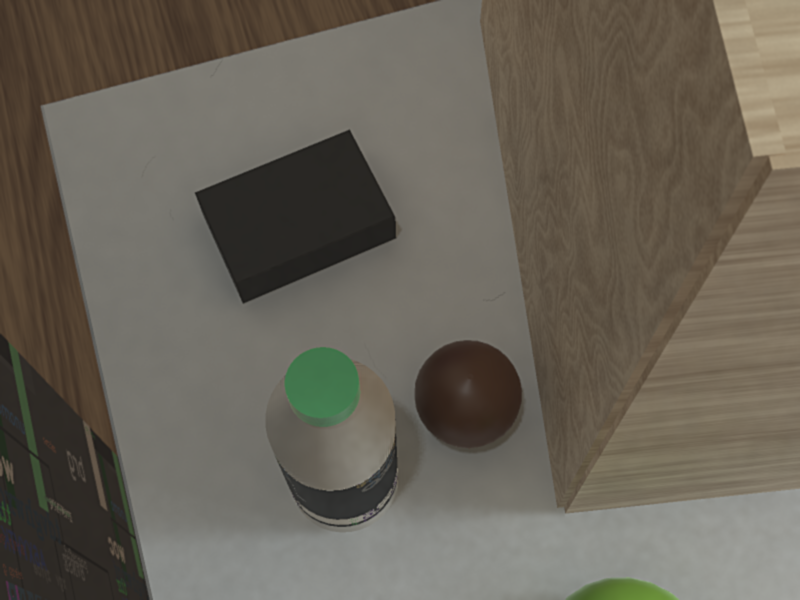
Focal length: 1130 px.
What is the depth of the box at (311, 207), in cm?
63.7
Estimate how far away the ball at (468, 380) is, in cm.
58.1
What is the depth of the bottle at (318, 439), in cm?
49.3
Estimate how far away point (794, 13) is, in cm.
26.9
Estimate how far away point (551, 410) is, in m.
0.585
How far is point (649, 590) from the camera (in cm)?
52.2
